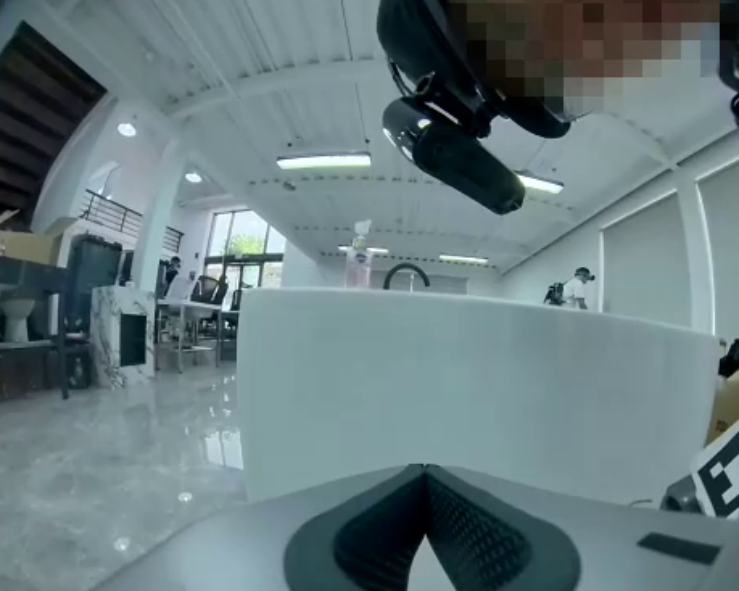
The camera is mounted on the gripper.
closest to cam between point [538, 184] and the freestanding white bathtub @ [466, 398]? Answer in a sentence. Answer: The freestanding white bathtub @ [466, 398] sits closer.
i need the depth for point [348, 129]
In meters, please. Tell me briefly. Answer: Somewhere near 2.77 m.
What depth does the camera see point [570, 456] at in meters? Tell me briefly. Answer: Looks like 0.16 m.
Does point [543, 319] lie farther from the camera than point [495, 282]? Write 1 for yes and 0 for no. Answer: 0
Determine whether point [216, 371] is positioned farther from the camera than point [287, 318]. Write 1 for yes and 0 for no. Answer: 1
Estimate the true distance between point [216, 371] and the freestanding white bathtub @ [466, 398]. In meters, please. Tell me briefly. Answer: Best guess: 3.32 m.
